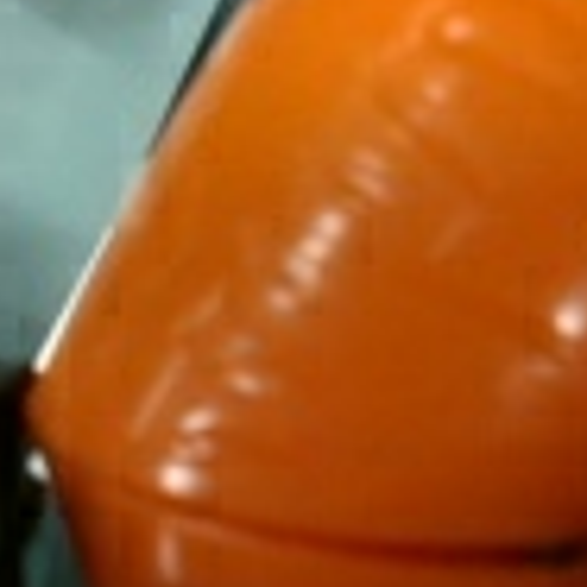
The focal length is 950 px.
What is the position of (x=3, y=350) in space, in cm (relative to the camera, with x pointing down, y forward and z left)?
(1.9, 32.4, 9.7)

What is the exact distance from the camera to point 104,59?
291 millimetres

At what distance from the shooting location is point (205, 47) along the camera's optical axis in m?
0.25

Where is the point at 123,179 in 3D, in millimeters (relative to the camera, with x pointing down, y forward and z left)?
(-35, 302, 53)

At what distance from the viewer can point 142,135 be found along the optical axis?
11.67 inches

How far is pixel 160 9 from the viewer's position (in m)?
0.28

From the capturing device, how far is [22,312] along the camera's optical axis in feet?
1.05

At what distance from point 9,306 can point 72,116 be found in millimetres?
67

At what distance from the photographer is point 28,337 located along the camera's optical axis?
321mm

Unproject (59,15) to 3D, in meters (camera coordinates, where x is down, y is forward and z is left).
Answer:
(-0.082, 0.289, 0.068)

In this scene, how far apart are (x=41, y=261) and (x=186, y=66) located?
0.261 ft

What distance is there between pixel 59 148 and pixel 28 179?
15mm

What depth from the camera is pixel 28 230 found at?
0.31 meters

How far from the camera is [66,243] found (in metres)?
0.31

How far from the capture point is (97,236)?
0.31 meters

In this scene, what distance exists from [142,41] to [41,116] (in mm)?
40
